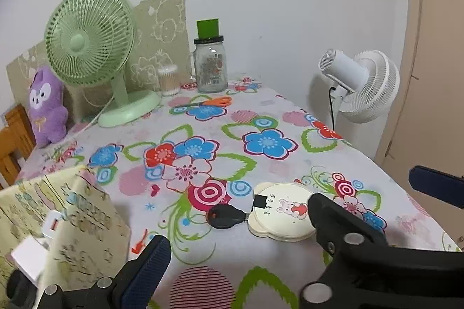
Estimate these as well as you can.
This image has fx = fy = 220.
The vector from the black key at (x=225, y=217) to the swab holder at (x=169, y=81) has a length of 441 mm.
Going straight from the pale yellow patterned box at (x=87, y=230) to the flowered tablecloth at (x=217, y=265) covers 117 mm.
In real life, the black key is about 44 mm long.
